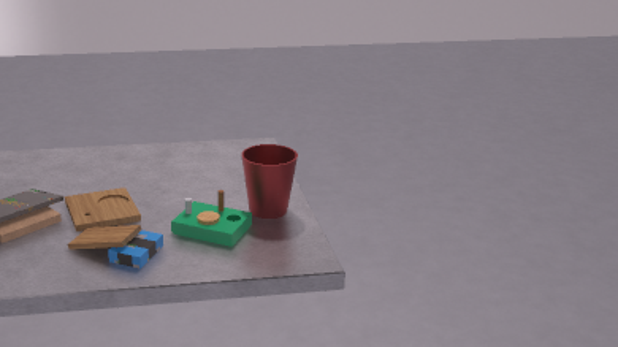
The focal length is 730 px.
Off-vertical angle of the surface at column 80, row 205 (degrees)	90
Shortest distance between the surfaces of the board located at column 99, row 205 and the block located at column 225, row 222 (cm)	6
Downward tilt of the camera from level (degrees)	24
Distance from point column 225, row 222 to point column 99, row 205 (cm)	22
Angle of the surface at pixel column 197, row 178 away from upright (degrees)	90
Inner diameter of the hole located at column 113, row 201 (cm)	5
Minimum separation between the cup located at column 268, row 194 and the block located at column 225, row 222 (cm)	2
